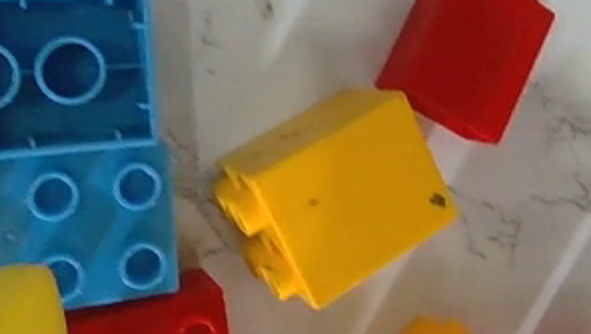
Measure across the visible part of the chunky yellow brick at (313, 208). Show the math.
True size ~ 4.9 cm
Endpoints: (244, 248), (426, 145)
Apparent size = sqrt((426 - 244)**2 + (248 - 145)**2) = 209 px
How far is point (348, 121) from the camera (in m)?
0.167
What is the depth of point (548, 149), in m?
0.222
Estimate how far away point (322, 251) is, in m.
0.162
